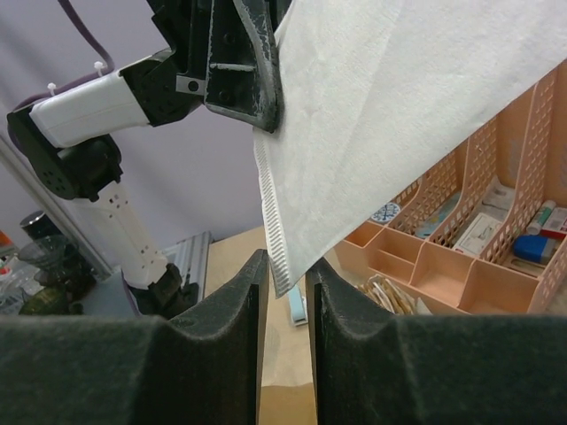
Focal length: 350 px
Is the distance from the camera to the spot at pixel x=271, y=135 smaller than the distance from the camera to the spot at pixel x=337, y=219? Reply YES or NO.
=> NO
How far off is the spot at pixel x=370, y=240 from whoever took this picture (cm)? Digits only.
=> 60.0
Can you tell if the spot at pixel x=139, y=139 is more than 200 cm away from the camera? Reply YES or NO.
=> NO
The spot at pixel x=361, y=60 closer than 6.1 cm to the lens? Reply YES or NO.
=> NO
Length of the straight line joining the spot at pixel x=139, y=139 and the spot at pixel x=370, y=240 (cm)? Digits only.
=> 57.1
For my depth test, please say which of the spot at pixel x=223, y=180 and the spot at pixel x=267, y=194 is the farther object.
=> spot at pixel x=223, y=180
